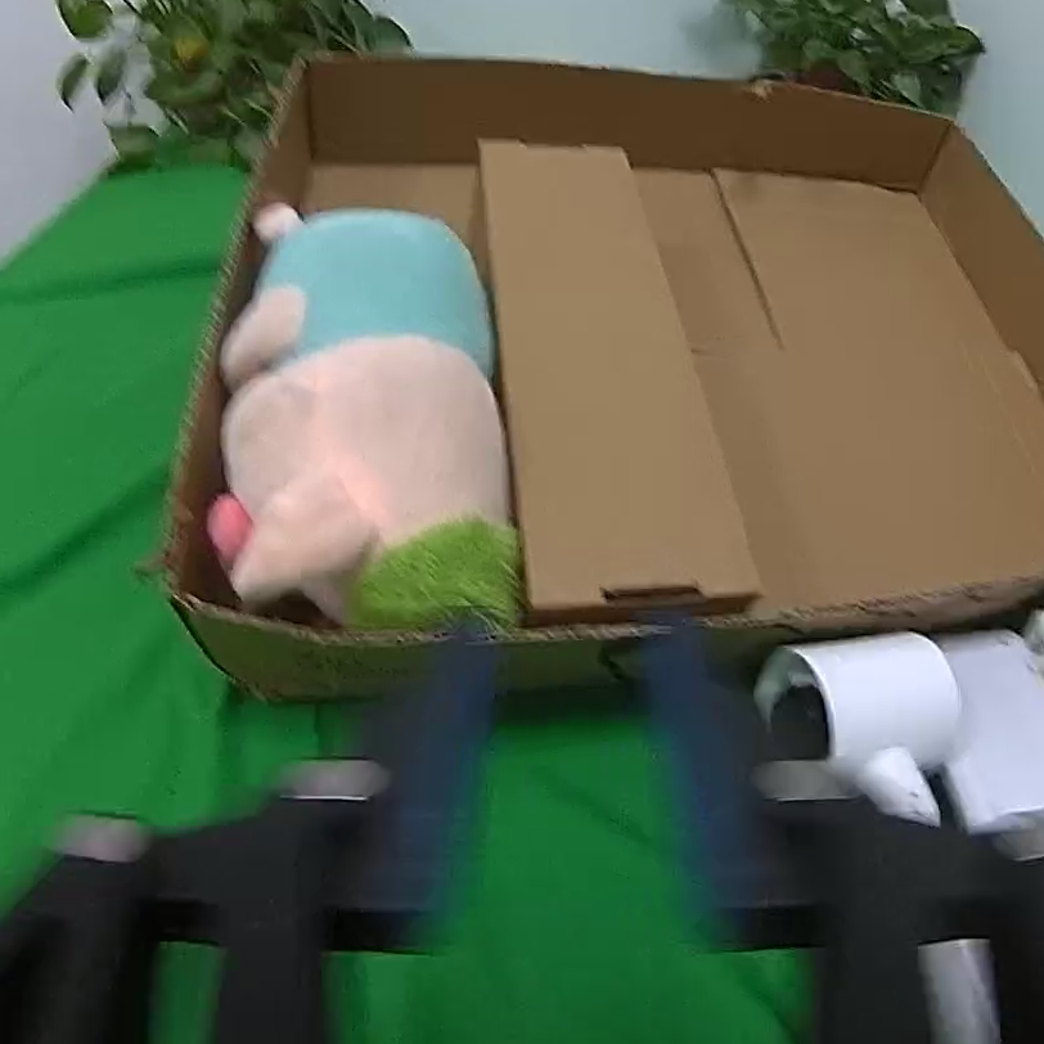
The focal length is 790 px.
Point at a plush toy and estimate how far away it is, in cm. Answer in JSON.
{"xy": [364, 431], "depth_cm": 26.3}
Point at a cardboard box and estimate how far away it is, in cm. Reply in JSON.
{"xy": [808, 385], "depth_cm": 42.6}
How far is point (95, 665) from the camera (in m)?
0.279
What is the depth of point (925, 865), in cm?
6.4
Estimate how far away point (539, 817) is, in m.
0.256
